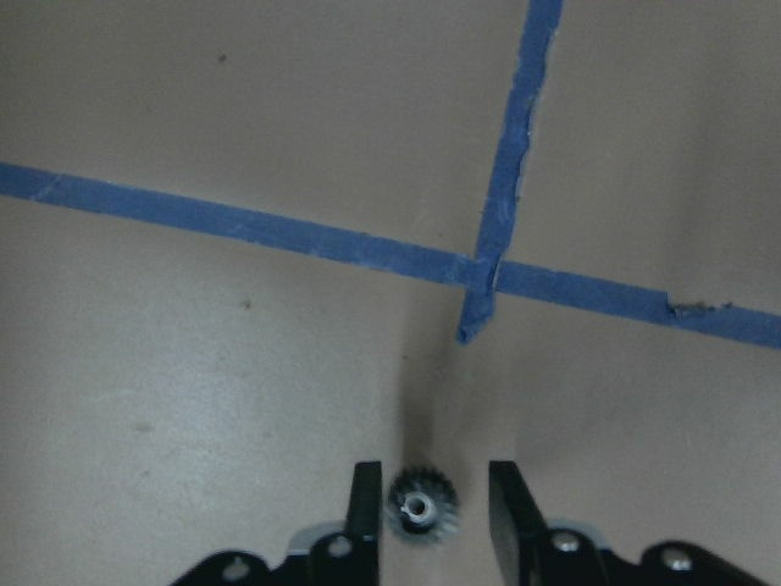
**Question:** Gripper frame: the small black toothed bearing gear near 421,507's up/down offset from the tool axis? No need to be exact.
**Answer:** down: 0.01 m

